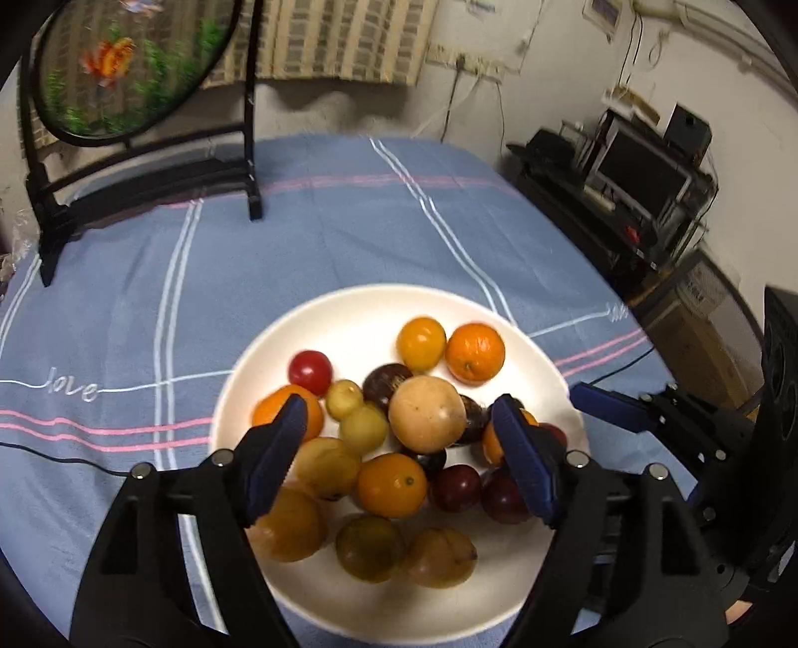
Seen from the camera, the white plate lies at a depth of 0.235 meters.
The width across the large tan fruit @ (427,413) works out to 0.042 meters.
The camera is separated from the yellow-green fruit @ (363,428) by 0.173 meters.
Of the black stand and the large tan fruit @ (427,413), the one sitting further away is the black stand.
